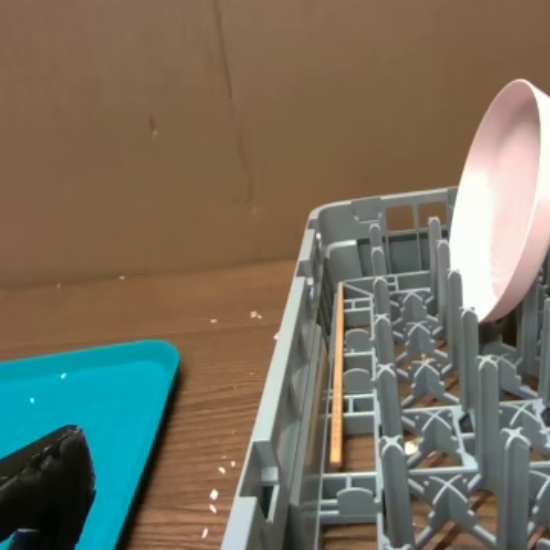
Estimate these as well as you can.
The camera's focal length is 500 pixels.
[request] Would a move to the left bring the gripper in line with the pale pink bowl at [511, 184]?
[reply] No.
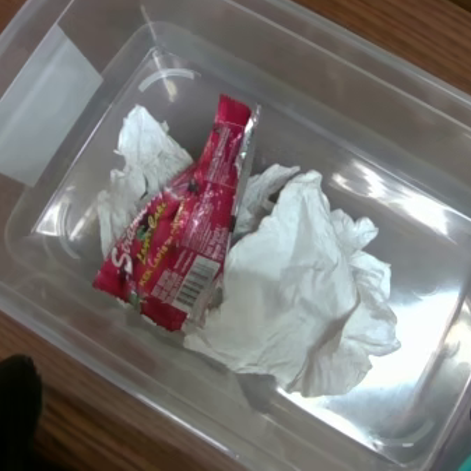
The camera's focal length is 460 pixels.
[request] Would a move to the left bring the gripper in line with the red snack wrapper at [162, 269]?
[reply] Yes.
